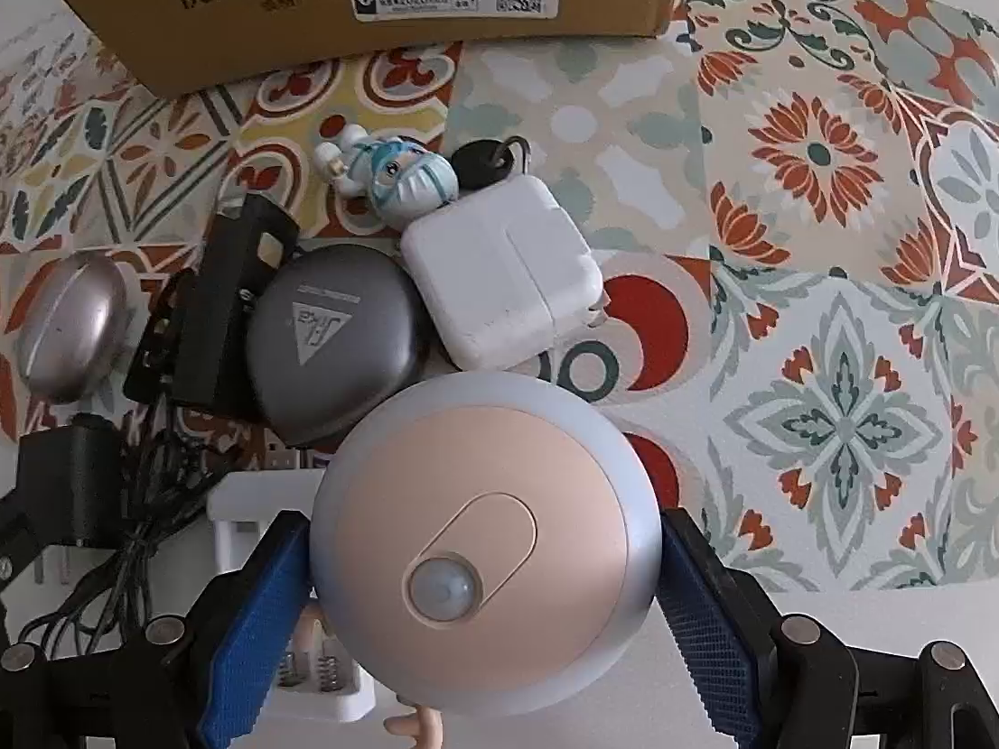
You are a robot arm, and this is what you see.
Is the box located at (210,15) down or up from the white charger cube located at (506,276) as it appears in the image?
up
I need the white charger cube located at (506,276) at the box located at (210,15). Do I move it left or right in the picture?
left
if the fingers only open to 7.8cm, is the white charger cube located at (506,276) narrow enough for them?
yes
